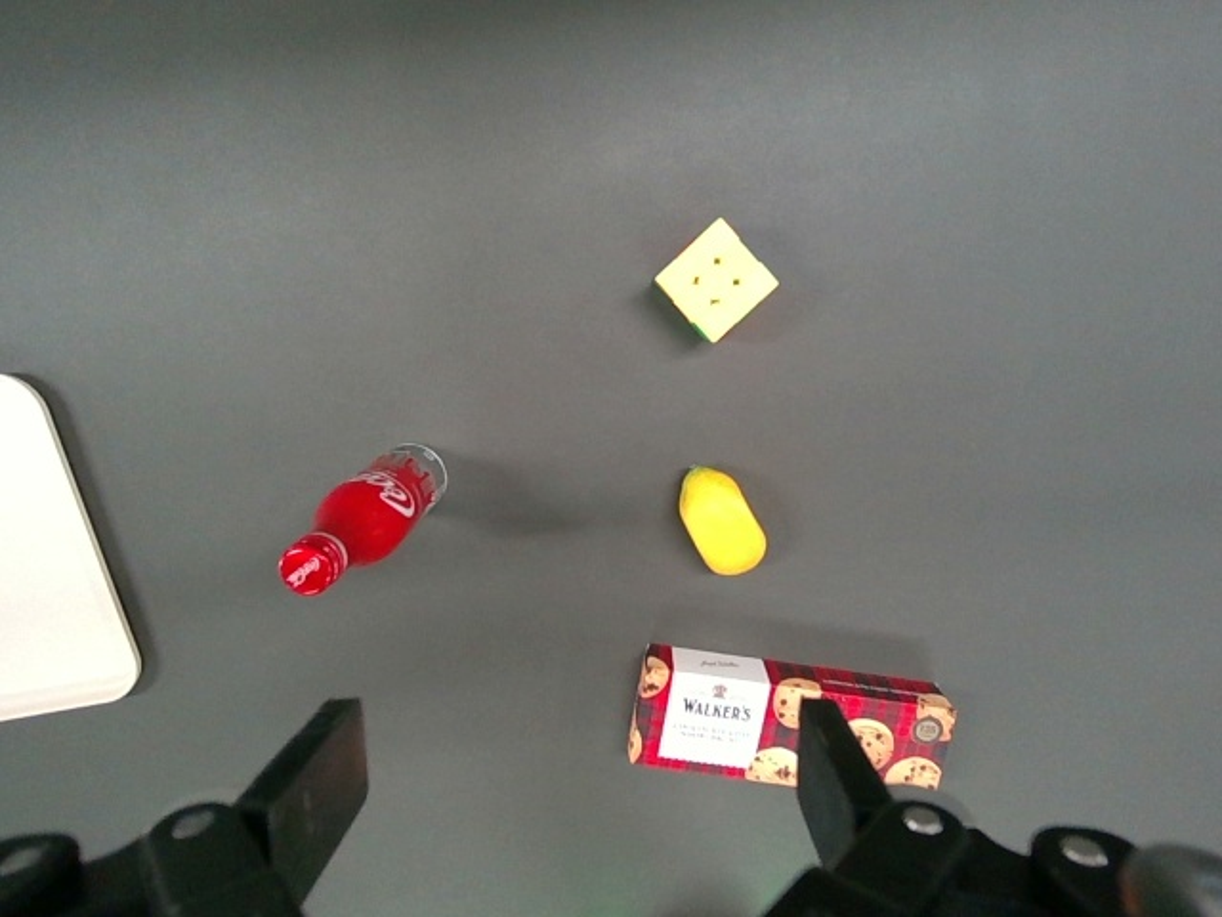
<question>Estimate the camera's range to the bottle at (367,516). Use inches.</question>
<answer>16.8 in.</answer>
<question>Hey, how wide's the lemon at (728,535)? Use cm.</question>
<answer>4.6 cm.</answer>
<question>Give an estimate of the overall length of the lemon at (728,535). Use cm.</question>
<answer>8.1 cm.</answer>
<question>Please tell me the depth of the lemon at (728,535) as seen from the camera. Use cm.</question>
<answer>51.0 cm.</answer>
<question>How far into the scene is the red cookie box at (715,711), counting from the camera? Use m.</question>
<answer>0.549 m.</answer>
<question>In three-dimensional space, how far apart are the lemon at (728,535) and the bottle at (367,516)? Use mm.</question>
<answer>238 mm.</answer>
